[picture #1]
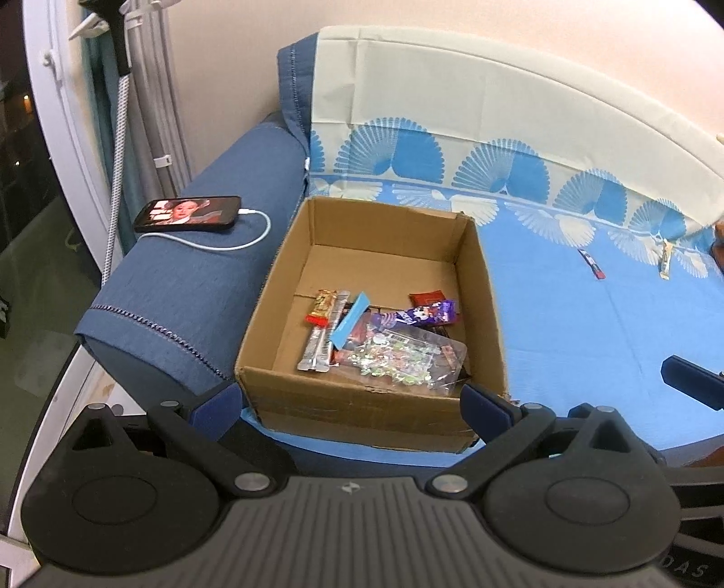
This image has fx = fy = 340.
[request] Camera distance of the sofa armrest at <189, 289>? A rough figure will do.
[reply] 14 inches
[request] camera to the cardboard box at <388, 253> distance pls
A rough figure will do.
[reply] 24 inches
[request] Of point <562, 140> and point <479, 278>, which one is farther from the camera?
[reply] Point <562, 140>
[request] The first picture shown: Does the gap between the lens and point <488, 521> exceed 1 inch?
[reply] Yes
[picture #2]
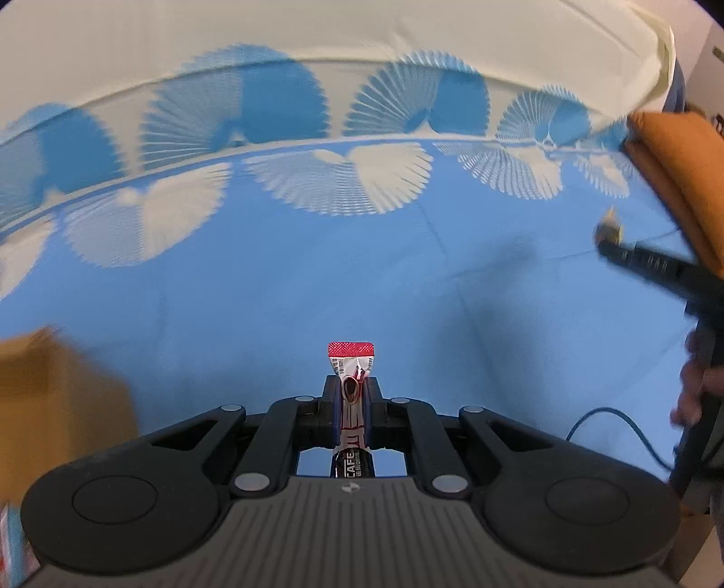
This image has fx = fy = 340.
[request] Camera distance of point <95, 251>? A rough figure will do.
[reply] 14 inches
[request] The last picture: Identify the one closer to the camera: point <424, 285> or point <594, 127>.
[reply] Point <424, 285>
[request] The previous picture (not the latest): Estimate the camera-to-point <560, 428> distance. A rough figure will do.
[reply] 3 inches
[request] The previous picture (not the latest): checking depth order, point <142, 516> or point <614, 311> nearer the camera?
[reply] Point <142, 516>
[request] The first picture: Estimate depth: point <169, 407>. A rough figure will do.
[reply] 4 inches
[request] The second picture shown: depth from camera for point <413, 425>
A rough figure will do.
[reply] 3 inches
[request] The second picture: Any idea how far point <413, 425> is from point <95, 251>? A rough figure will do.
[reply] 18 inches
